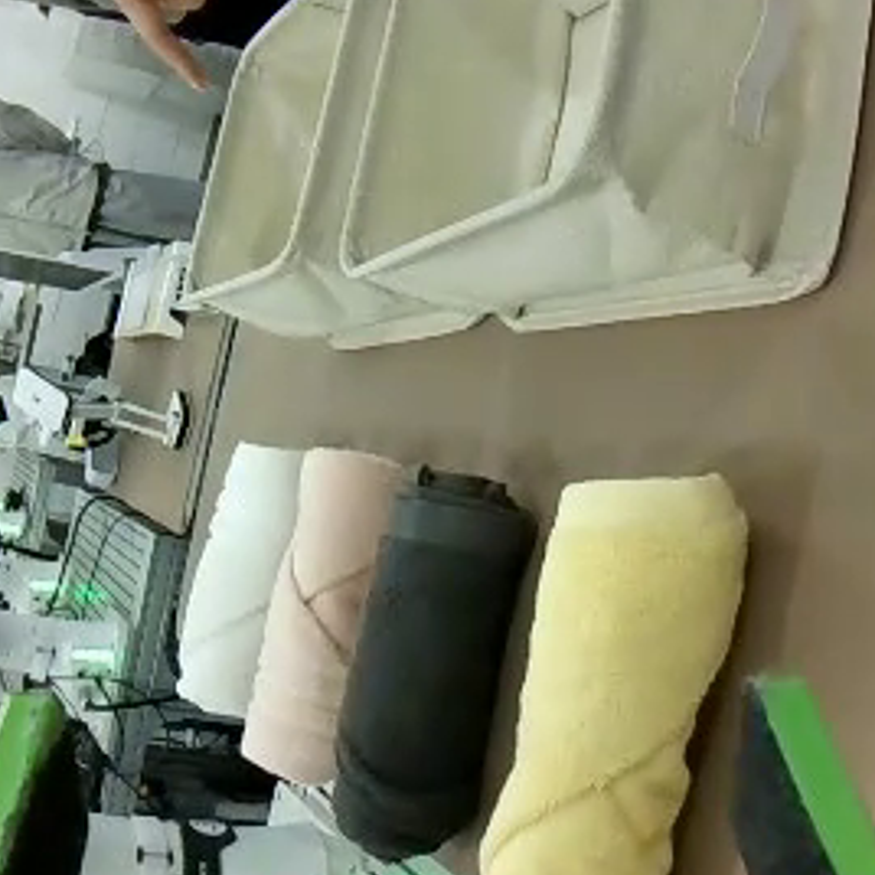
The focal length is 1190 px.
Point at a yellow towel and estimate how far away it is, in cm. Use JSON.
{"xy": [615, 726], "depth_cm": 43.8}
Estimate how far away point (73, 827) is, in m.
0.131
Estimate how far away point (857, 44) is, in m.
0.468
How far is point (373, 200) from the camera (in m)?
0.679
